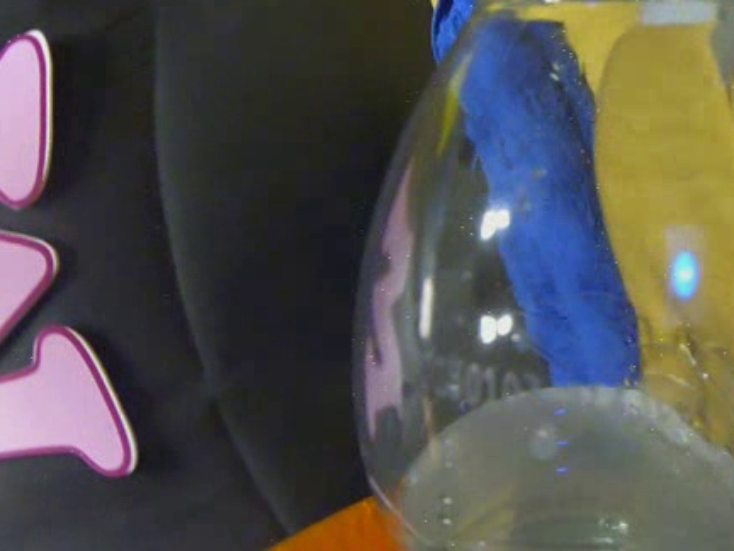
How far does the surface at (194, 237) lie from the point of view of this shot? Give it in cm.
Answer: Roughly 35.8cm.
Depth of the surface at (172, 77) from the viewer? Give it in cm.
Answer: Close to 36.4cm.
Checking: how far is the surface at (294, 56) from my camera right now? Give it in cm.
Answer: 37.9cm from the camera.
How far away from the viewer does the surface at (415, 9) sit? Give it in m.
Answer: 0.398m, roughly.
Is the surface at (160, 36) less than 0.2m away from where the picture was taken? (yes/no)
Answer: No.
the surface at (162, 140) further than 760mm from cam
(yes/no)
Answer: No.
